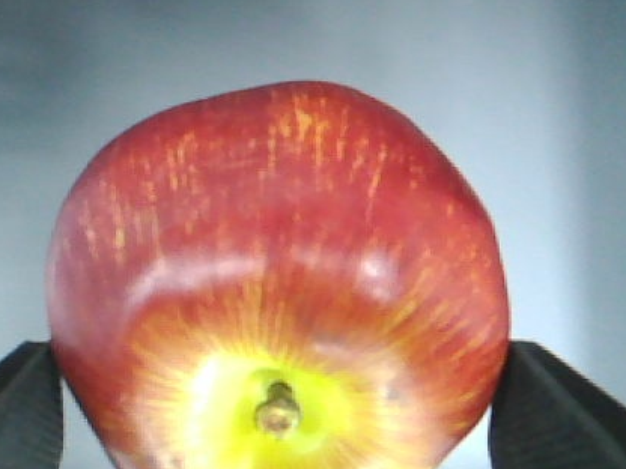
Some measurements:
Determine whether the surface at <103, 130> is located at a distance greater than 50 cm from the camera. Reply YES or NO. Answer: NO.
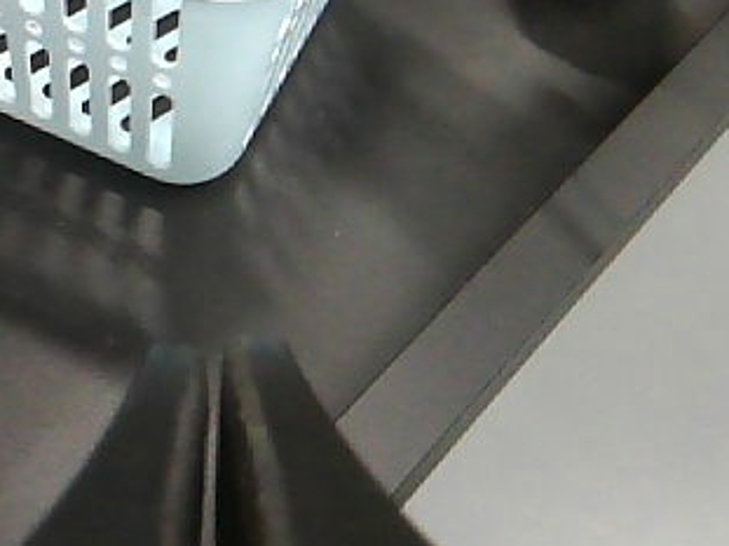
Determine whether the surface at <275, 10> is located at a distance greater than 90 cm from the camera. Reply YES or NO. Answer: NO.
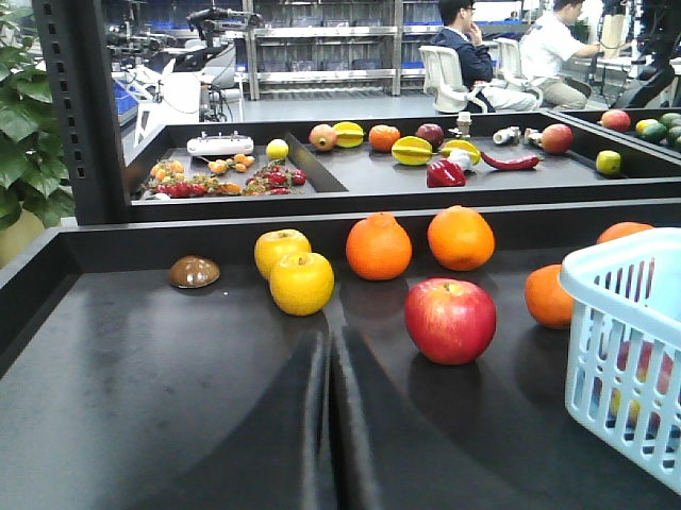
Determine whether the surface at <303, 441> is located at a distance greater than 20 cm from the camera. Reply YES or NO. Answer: NO.
